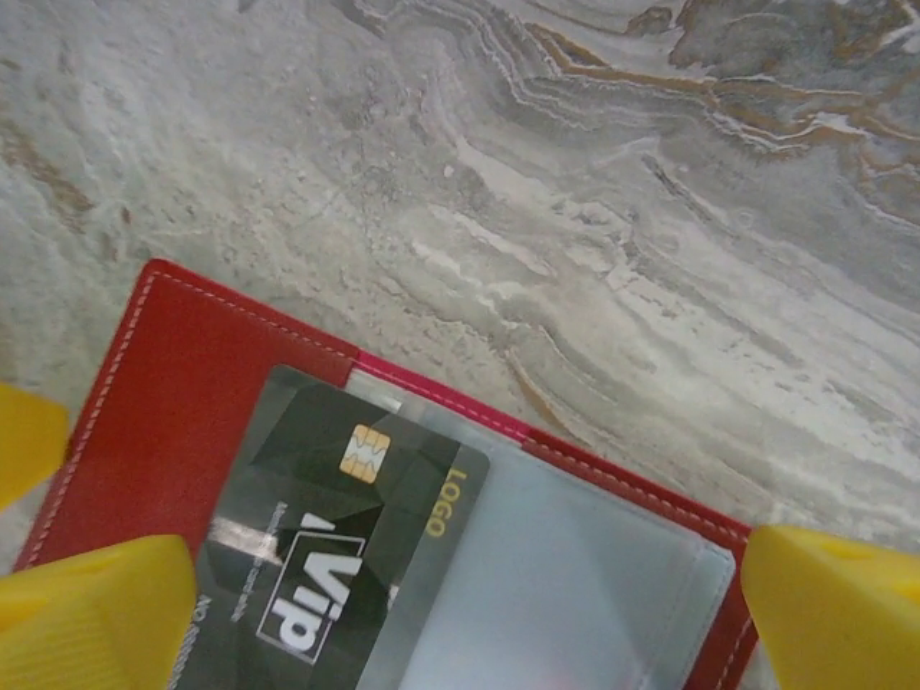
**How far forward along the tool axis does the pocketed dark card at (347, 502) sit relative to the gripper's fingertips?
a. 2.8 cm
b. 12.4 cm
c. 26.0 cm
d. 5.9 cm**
a

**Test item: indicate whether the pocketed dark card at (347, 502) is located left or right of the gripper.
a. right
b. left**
b

